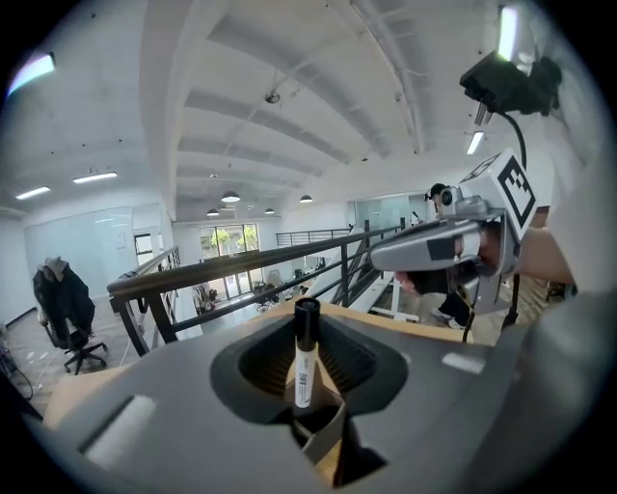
Query: What's the depth to point (339,120)?
Result: approx. 2.55 metres
Query: Which lies at the greater depth: point (229,309) or point (233,119)?
Result: point (233,119)
Query: Tell me which of point (413,157) and point (321,209) sits nearer to the lens.
Result: point (413,157)
